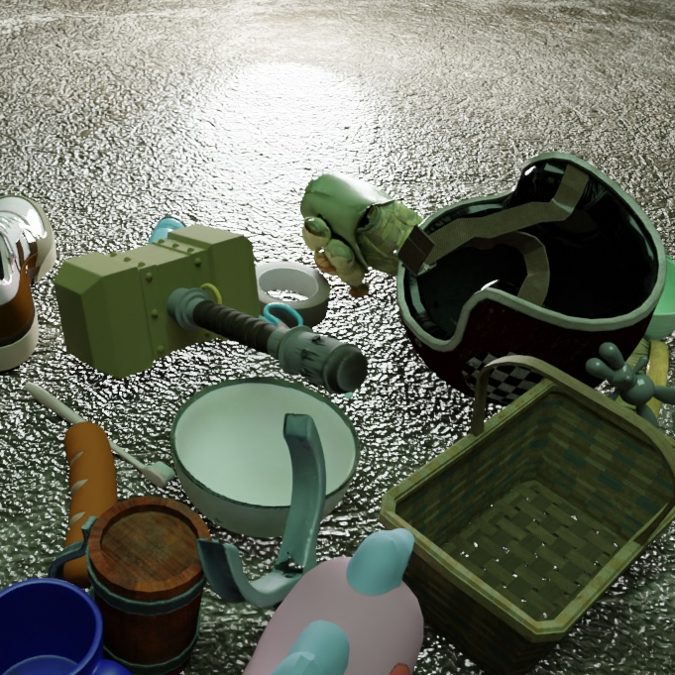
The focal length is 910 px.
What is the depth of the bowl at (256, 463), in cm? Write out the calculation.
Edges: (171, 453), (359, 453)
Physical size across the line of sight: about 15.5 cm
Apparent size = 359 - 171 = 188 px
Depth = focal length * physical size / apparent size = 910 * 15.5 / 188 = 75.0 cm
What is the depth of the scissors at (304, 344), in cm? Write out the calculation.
Edges: (259, 316), (363, 380)
Physical size across the line of sight: about 12.3 cm
Apparent size = sqrt((363 - 259)^2 + (380 - 316)^2) = 122 px
Depth = focal length * physical size / apparent size = 910 * 12.3 / 122 = 91.7 cm
